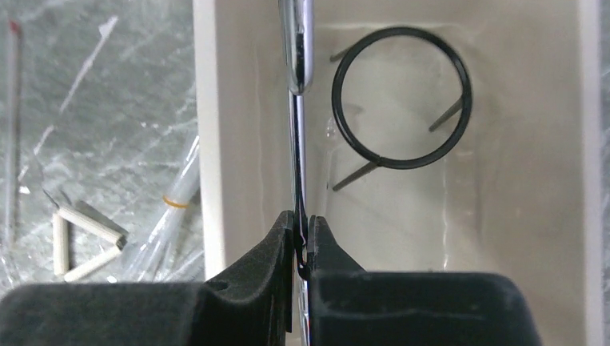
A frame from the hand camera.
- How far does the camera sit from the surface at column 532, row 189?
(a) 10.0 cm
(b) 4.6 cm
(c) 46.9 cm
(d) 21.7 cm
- d
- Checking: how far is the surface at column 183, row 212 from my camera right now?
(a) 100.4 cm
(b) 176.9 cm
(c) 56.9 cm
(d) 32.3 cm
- d
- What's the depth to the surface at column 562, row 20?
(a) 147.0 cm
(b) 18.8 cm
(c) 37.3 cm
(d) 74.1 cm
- b
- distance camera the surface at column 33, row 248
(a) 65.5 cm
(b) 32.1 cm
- b
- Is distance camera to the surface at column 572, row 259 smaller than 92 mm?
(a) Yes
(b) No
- b
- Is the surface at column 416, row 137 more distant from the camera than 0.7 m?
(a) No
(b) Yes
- a
